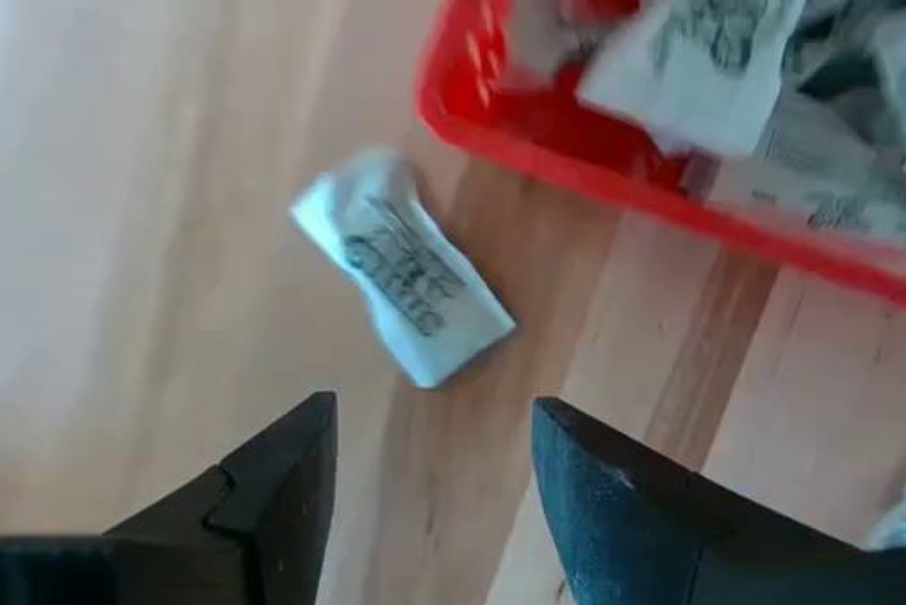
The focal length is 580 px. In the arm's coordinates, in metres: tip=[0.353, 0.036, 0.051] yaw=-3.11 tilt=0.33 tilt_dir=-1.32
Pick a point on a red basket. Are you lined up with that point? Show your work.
Red basket: at (614, 157)
Spot straight below the gripper: (442, 389)
Error right in the picture: about 0.045 m
Error up in the picture: about 0.061 m
Picture right, in the arm's axes = (cos(yaw), sin(yaw)) = (cos(-3.11), sin(-3.11)) = (-1.000, -0.032)
Picture up, in the arm's axes = (-sin(yaw), cos(yaw)) = (0.032, -1.000)
Move = error right * picture right + error up * picture up = 0.045 * (-1.000, -0.032) + 0.061 * (0.032, -1.000) = (-0.043, -0.062) m
Target = tip + move = (0.353, 0.036) + (-0.043, -0.062) = (0.310, -0.026) m
Distance to move = sqrt((-0.043)^2 + (-0.062)^2) = 0.075 m
Lined up (within 0.02 m)? 0.075 >= 0.02, so no
